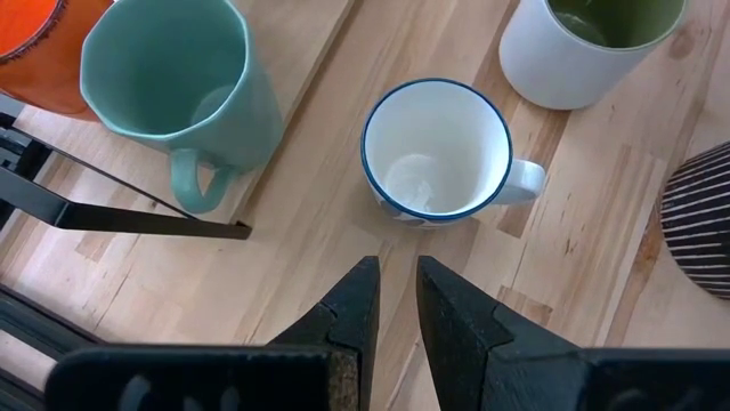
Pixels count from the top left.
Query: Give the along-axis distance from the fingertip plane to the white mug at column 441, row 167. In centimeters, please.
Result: Approx. 20.9 centimeters.
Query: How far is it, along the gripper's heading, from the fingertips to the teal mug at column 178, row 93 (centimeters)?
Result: Approx. 16.3 centimeters.
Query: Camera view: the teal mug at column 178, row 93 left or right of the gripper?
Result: Left.
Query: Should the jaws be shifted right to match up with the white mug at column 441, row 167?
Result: Yes.
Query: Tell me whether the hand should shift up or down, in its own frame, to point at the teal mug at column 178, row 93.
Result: Up.
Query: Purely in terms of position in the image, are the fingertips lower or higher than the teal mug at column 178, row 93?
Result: Lower.
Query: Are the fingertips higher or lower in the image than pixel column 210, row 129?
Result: Lower.
